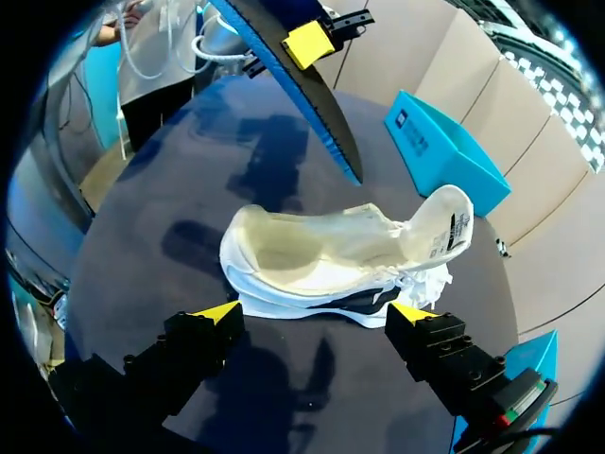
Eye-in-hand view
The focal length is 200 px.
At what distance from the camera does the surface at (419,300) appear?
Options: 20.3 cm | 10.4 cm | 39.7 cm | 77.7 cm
20.3 cm

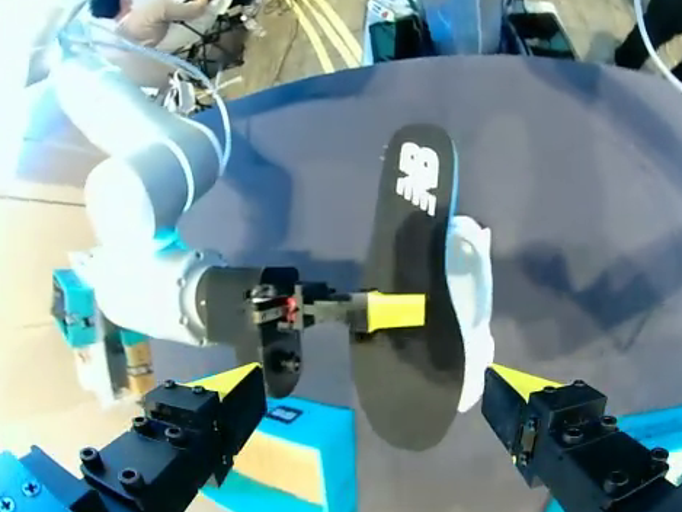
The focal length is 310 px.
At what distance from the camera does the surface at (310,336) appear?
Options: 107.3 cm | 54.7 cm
54.7 cm

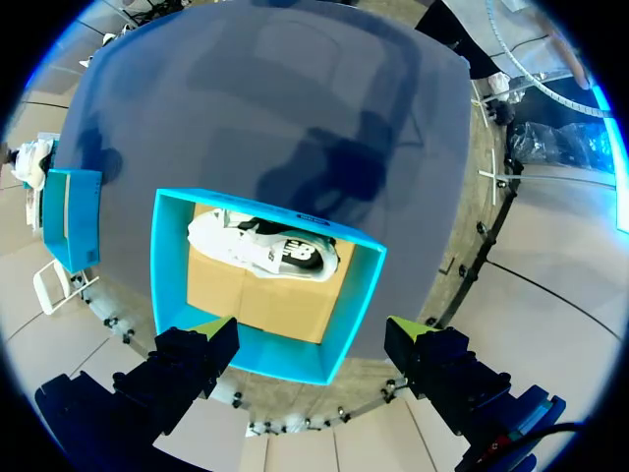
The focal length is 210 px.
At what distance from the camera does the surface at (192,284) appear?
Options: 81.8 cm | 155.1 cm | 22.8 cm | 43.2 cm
43.2 cm

